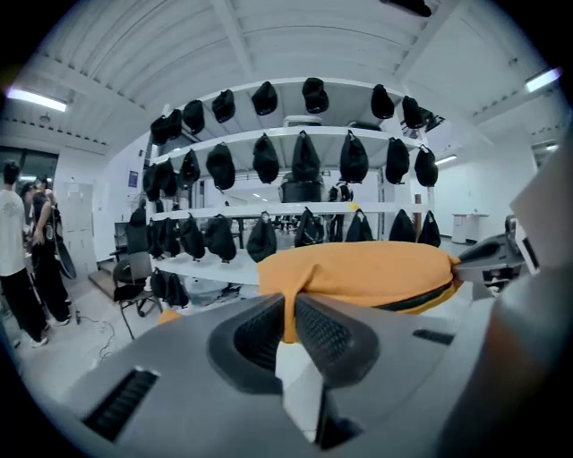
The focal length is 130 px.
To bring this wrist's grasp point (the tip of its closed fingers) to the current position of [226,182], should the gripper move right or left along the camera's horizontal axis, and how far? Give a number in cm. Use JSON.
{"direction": "left", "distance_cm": 32.5}

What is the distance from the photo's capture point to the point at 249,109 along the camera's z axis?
84.9cm

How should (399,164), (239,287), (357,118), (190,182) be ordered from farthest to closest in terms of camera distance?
(239,287) > (357,118) > (190,182) > (399,164)

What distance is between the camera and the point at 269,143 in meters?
0.601

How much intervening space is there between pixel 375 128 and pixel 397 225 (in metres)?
0.720

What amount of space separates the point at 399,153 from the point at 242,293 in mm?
1353

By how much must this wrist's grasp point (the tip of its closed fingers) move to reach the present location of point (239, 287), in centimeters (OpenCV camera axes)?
(-49.8, 56.5, 118.0)

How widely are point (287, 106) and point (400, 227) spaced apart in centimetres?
113.8

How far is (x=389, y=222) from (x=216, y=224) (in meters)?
1.412

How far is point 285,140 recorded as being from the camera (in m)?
0.692

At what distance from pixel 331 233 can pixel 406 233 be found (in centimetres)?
270.6

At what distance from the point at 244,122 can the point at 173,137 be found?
63.5 centimetres

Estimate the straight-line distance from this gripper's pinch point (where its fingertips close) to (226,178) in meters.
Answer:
0.696

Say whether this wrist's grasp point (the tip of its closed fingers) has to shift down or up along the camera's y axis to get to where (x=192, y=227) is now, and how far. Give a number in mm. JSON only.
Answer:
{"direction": "up", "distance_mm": 56}

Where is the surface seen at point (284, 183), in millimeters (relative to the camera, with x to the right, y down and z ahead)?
(-17, -287, 847)

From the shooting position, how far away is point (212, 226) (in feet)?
1.995

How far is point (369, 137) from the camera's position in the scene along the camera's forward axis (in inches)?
23.29

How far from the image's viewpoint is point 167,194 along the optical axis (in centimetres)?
69.8

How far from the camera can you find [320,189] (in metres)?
0.842

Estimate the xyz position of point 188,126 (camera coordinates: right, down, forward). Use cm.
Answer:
(-64.2, -66.5, 63.9)

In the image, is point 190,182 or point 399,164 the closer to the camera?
point 399,164

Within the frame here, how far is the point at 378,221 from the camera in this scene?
1213mm

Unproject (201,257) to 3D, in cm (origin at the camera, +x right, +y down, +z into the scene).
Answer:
(-50.8, 17.5, 72.2)

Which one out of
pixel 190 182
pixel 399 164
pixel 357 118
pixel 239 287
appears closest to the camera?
pixel 399 164

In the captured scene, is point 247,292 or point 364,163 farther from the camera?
point 247,292

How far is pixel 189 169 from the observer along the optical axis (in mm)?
661
